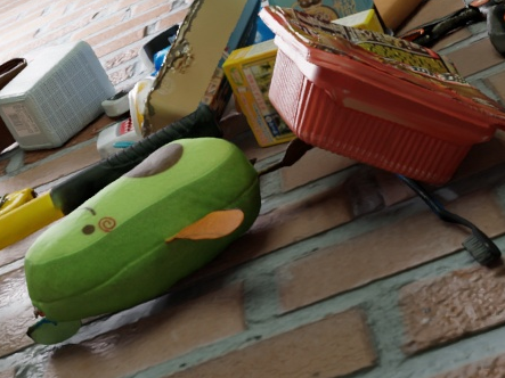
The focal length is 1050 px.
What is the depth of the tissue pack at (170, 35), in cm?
116.3
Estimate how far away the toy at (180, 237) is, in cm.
77.5
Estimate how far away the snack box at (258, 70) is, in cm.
89.1
